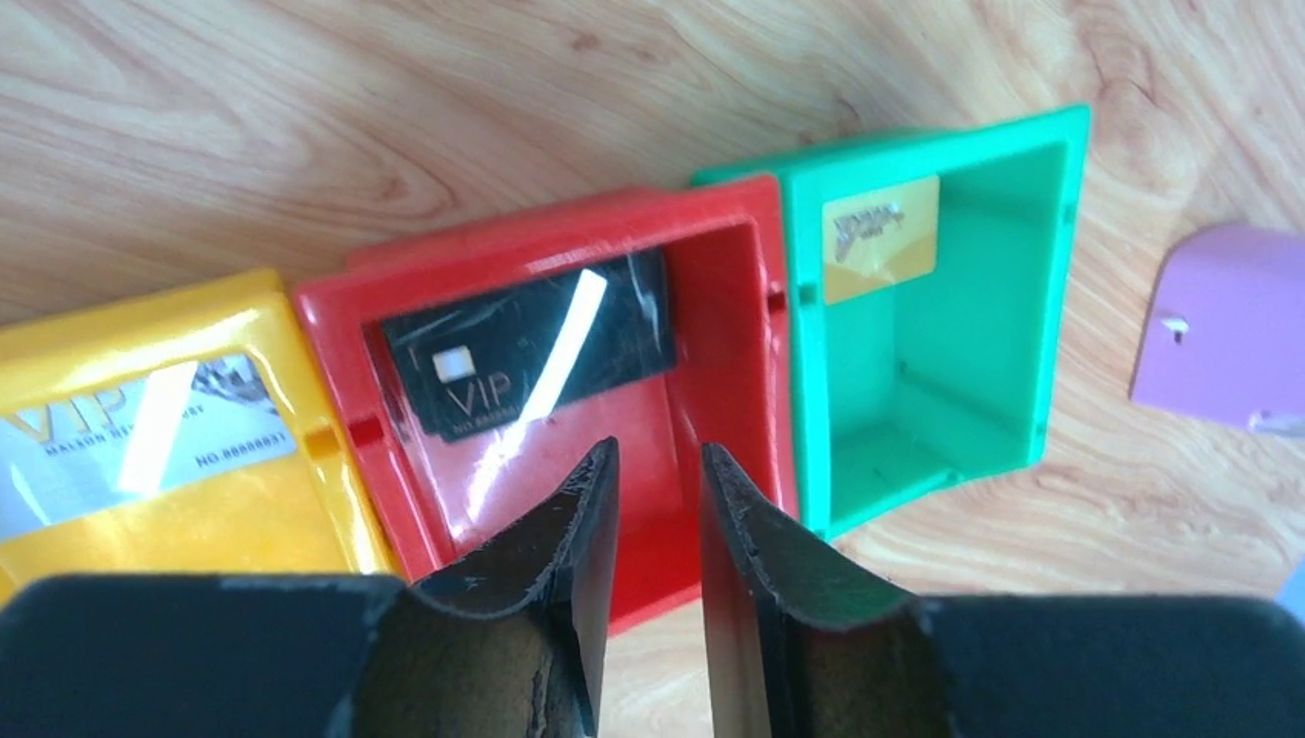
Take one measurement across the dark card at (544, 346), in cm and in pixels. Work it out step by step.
Real size: about 8.9 cm
Edge pixels: (403, 384), (668, 314)
Size in pixels = sqrt((668 - 403)^2 + (384 - 314)^2) = 274 px
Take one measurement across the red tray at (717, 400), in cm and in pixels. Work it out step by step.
Real size: about 11.8 cm
Edge pixels: (361, 464), (788, 377)
Size in pixels = sqrt((788 - 361)^2 + (464 - 377)^2) = 436 px
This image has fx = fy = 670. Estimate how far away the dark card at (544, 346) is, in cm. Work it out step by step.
Depth = focal length * real size / size in pixels = 670 * 8.9 / 274 = 21.8 cm
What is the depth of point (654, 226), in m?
0.164
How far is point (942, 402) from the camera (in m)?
0.304
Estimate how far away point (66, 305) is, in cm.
18.2
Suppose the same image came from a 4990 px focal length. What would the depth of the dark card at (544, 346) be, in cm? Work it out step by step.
Depth = focal length * real size / size in pixels = 4990 * 8.9 / 274 = 162.1 cm
